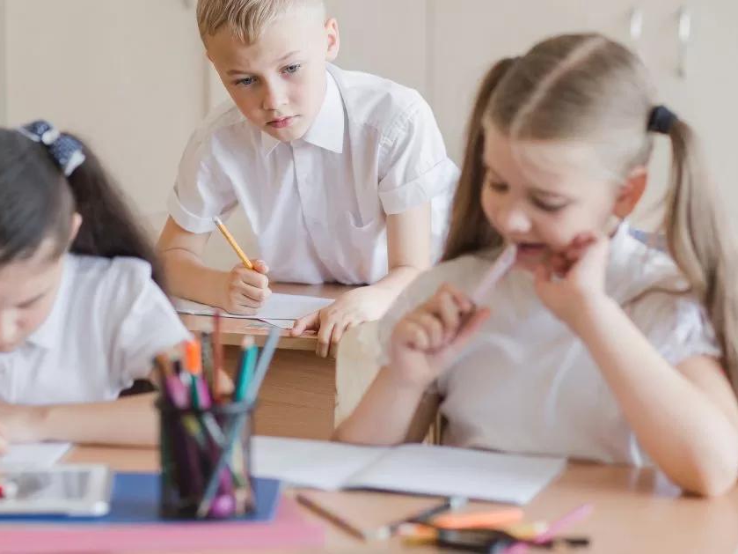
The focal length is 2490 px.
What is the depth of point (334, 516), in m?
2.17
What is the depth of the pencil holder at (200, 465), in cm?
213.4
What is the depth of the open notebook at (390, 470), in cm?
231.5
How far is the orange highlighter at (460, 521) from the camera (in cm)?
214.4
